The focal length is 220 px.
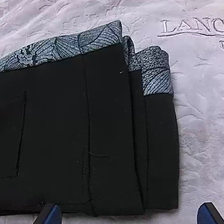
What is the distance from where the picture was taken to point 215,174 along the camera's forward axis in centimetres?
19.8

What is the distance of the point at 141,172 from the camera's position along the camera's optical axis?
0.601 ft

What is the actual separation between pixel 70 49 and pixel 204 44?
0.18 m

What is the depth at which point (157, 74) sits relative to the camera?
0.22m

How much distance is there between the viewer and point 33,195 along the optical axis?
0.646 feet

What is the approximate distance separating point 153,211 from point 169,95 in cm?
12.1

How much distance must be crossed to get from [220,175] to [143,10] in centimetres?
26.5

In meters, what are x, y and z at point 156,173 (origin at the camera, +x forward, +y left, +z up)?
(0.187, -0.040, -0.055)

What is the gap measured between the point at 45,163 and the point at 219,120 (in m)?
0.19

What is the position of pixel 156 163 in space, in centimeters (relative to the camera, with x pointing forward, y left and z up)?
(19.0, -4.0, -4.6)

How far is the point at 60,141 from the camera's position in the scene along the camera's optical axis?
20.7 centimetres

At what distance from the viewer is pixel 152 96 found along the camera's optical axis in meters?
0.21

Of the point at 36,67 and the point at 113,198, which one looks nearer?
the point at 113,198

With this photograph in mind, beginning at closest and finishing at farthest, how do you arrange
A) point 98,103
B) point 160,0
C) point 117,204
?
1. point 117,204
2. point 98,103
3. point 160,0

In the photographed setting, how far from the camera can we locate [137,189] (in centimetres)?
17.1

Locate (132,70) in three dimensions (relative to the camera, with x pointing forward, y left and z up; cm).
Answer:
(22.1, -2.1, 4.3)

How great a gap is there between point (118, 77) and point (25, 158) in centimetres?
12.5

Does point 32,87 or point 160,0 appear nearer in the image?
point 32,87

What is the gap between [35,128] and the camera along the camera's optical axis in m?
0.22

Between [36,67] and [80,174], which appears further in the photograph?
[36,67]

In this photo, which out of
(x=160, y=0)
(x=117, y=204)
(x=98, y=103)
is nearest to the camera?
(x=117, y=204)

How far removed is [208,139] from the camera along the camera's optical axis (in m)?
0.21

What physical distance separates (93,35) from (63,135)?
0.11 metres
